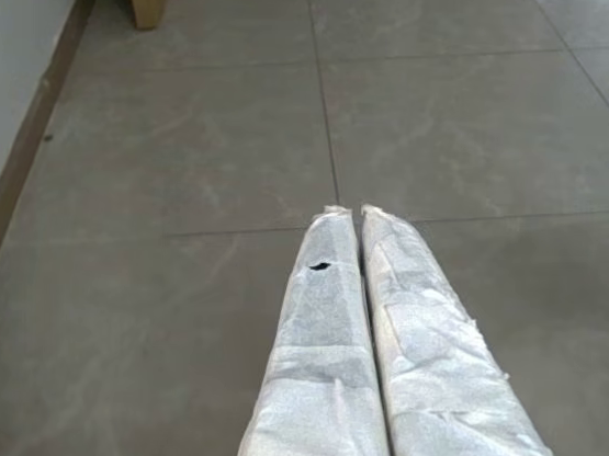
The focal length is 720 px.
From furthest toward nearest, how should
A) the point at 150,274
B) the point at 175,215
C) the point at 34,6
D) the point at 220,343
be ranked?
1. the point at 34,6
2. the point at 175,215
3. the point at 150,274
4. the point at 220,343

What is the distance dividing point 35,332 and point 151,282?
0.20 meters

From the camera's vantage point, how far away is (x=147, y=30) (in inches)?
75.02

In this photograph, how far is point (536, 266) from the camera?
1.19 m

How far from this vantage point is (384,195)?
4.334ft

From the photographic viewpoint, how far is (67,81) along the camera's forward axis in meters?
1.70

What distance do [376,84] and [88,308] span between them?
0.87 metres

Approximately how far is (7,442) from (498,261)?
804 millimetres

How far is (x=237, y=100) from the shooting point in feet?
5.31

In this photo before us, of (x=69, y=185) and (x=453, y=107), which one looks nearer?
(x=69, y=185)

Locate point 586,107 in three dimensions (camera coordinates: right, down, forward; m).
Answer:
(0.607, -0.257, 1.572)

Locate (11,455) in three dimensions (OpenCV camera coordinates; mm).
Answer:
(-389, 302, 927)

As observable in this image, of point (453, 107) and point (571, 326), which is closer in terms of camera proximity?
point (571, 326)

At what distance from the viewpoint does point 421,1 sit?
2.01 meters

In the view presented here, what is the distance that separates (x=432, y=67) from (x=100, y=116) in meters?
0.78

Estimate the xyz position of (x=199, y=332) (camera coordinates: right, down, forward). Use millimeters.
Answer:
(-162, 162, 1089)

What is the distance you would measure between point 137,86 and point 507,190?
2.860 ft

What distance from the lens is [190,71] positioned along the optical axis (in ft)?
5.68

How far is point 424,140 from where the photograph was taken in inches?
58.51

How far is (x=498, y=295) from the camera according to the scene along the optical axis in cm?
114.5

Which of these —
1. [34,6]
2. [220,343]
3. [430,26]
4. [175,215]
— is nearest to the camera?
[220,343]

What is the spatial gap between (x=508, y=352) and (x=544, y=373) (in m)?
0.06

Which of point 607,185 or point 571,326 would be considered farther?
point 607,185
